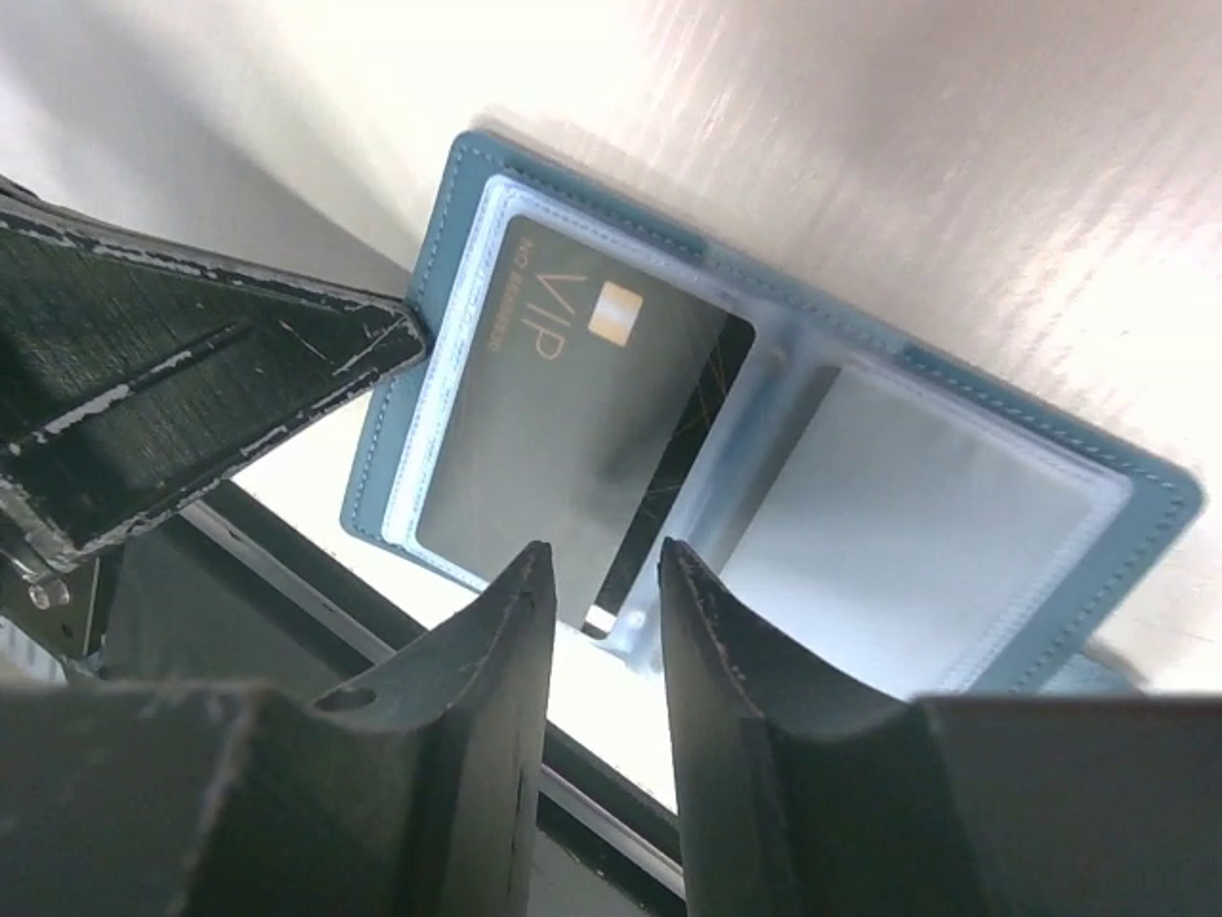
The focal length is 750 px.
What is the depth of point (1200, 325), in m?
0.129
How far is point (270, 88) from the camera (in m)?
0.175
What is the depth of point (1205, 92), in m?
0.118
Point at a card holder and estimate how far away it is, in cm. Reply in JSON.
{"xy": [631, 386], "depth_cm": 16.2}
